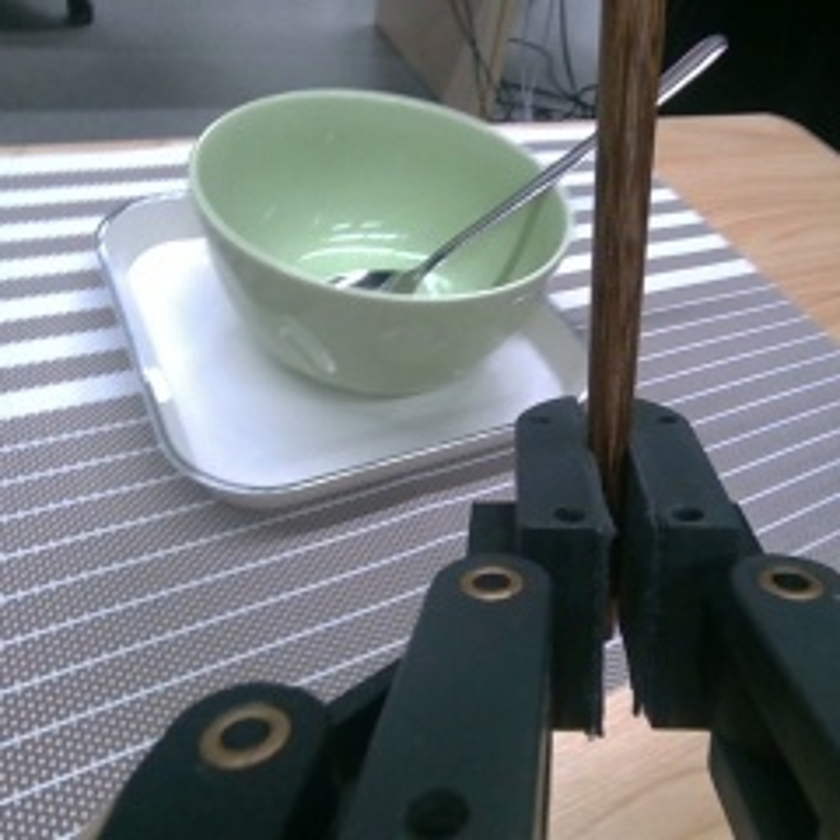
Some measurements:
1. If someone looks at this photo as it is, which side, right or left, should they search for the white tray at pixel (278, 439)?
left
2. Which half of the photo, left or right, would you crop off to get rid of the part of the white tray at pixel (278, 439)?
left
